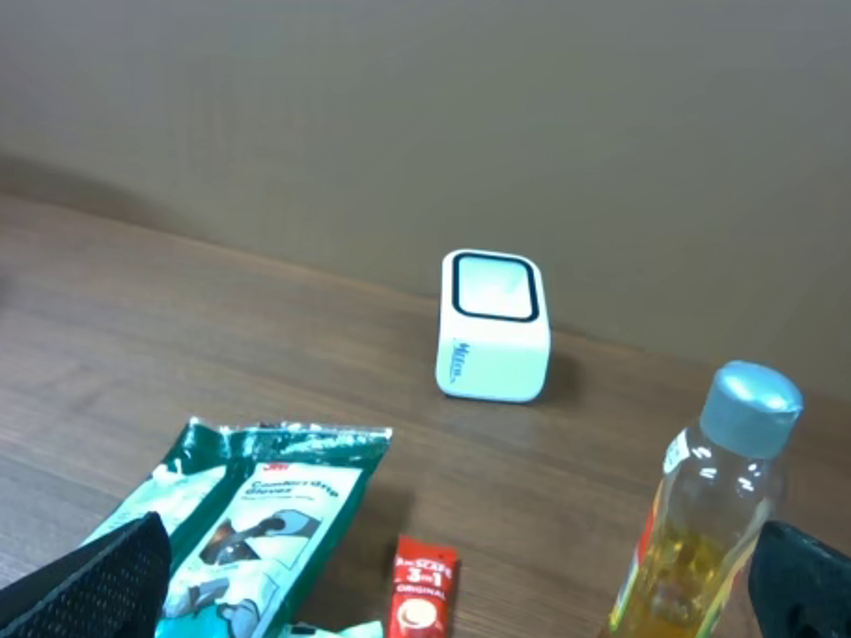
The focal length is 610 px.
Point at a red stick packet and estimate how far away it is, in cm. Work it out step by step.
Location: (422, 573)
Edges: (392, 600), (448, 606)
Span in pixels = √((448 − 392)² + (606 − 600)²) = 56 px
Physical span ≈ 2.7 cm
Distance from the camera = focal length × physical span ÷ span in pixels = 610 × 2.7 ÷ 56 = 29.4 cm
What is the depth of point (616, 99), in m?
0.546
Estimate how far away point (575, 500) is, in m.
0.395
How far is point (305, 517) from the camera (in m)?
0.291
